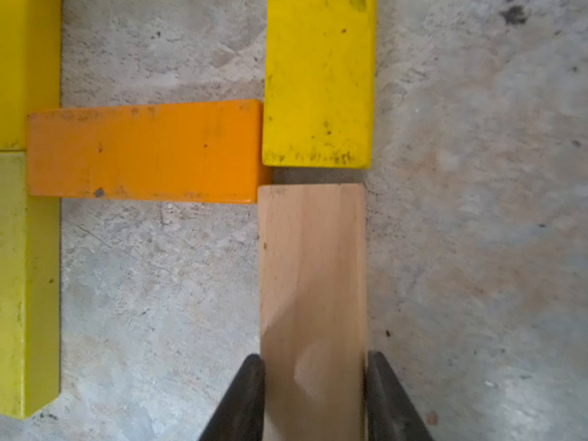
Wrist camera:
end effector lateral offset to the orange block seen at column 143, row 149 (cm; use signs: + is right): -5.3
the tan block seen at column 311, row 261 along-axis offset from the fingertips (cm): 1.0
Cam-frame TCP up/down to face the tan block seen at column 311, row 261: up
